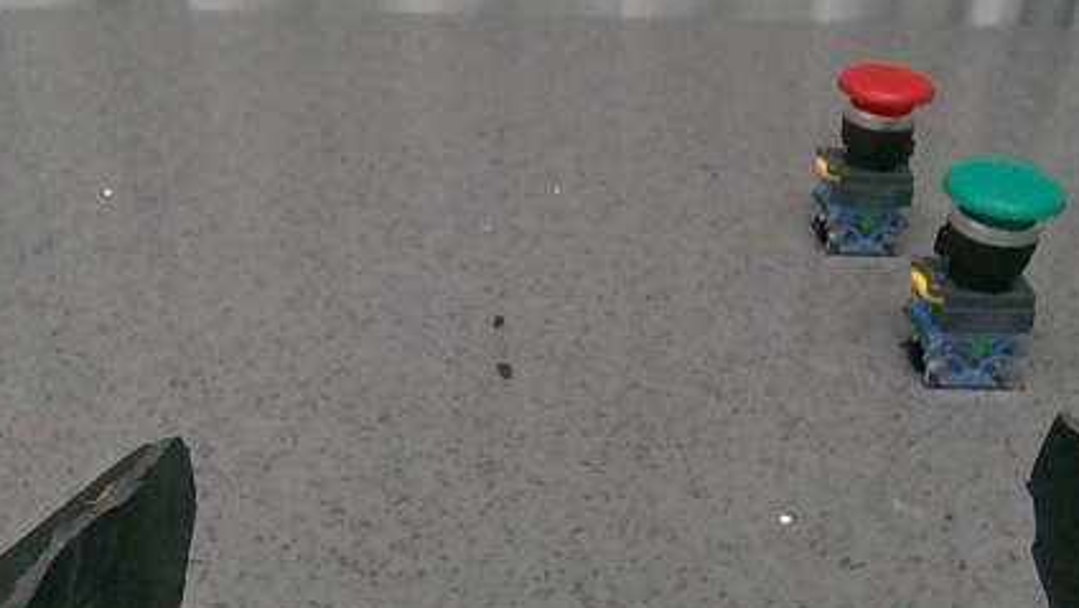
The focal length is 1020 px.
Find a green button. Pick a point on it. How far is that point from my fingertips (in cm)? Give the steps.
Where the fingertips would meet: at (592, 462), depth: about 10.2 cm
Green button: at (1003, 194), depth: about 32.6 cm
Forward = object depth - fingertip depth = 32.6 - 10.2 = 22.4 cm
Right of the fingertips: about 15.3 cm
Down from the fingertips: about -3.9 cm
Distance = sqrt(forward^2 + right^2 + down^2) = sqrt(22.4^2 + 15.3^2 + (-3.9)^2) = 27.4 cm
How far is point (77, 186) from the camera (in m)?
0.495
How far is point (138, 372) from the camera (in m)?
0.363
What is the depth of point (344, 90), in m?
0.610
